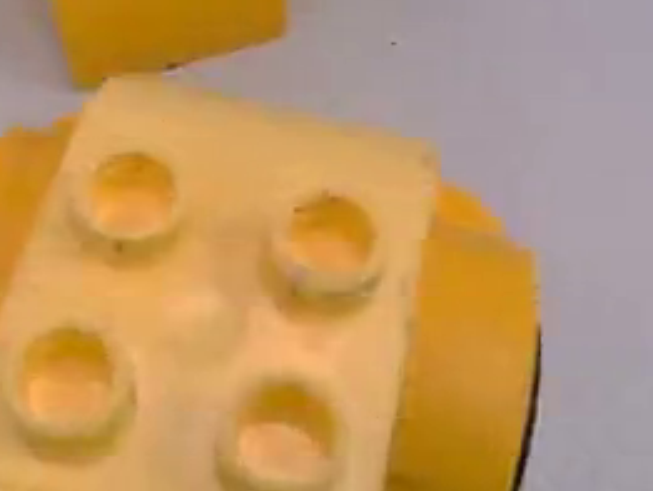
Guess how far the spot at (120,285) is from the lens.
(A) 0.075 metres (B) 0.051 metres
(A)

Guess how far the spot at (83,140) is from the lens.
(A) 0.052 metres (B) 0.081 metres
(B)

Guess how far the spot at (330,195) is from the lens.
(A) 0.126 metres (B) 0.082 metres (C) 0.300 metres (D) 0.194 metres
(B)

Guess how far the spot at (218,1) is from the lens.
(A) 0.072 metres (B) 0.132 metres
(B)

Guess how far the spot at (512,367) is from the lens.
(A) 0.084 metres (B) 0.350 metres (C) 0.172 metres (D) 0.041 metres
(A)

